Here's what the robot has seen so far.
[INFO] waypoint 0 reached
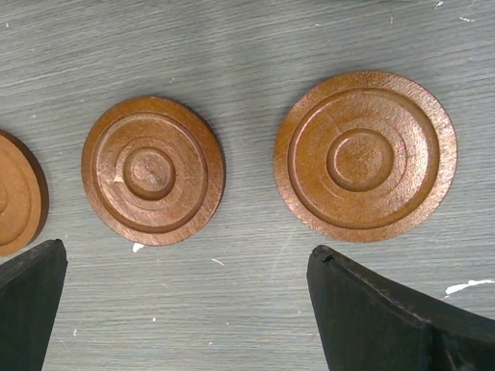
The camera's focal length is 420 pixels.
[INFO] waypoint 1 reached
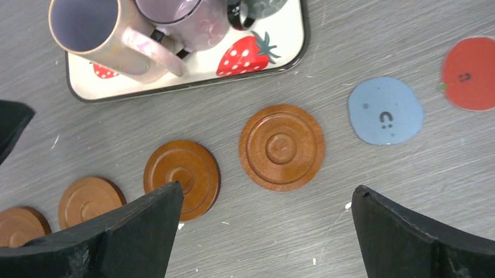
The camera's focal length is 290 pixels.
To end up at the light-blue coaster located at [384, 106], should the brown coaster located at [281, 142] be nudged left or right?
Right
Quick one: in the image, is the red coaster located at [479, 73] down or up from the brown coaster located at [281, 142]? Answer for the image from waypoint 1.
Up
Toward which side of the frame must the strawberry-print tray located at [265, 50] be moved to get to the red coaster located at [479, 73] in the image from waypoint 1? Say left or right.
Right
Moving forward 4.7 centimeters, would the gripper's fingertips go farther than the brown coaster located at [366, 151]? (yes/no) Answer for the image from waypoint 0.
No
